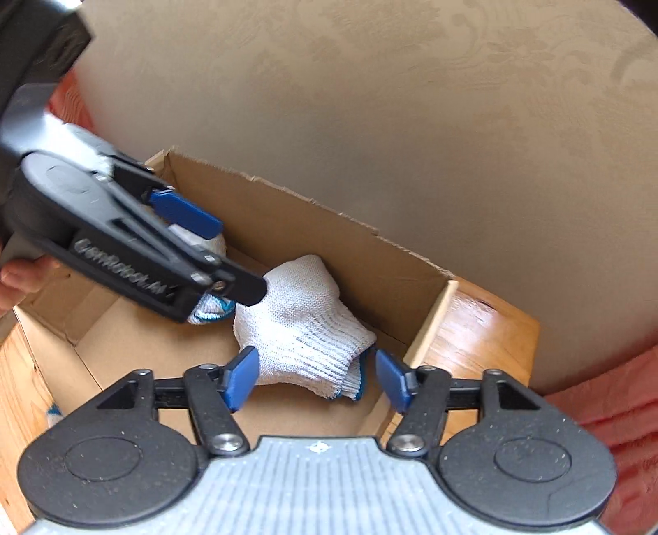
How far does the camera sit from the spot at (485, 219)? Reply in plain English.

In camera coordinates, the spot at (485, 219) has a depth of 0.443 m.

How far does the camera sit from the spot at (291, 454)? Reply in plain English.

In camera coordinates, the spot at (291, 454) has a depth of 0.051 m.

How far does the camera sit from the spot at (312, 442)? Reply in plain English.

In camera coordinates, the spot at (312, 442) has a depth of 0.055 m.

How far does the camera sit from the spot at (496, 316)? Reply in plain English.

In camera coordinates, the spot at (496, 316) has a depth of 0.279 m.

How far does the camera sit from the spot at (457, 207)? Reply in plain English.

In camera coordinates, the spot at (457, 207) has a depth of 0.458 m.

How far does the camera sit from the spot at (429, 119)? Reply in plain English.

In camera coordinates, the spot at (429, 119) has a depth of 0.368 m.

